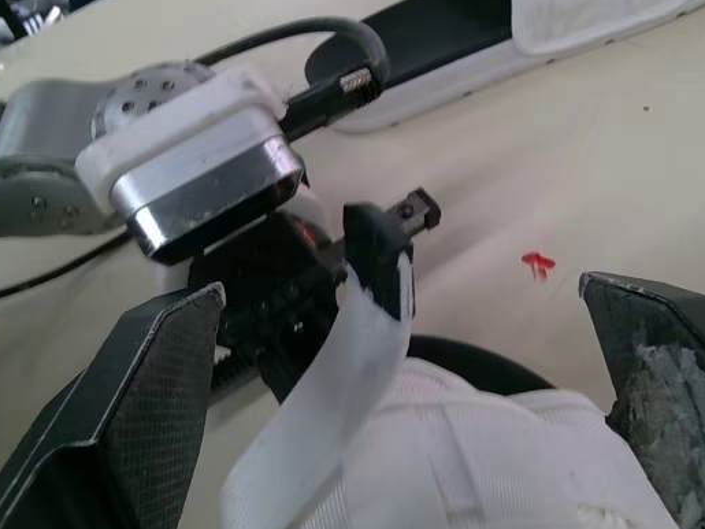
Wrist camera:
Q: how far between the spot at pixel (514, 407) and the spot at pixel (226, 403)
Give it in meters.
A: 0.135 meters
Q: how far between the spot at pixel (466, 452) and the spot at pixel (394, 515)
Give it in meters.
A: 0.020 meters
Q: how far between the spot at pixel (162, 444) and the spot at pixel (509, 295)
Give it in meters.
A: 0.168 meters
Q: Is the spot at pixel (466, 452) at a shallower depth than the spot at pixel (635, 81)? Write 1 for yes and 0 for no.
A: 1
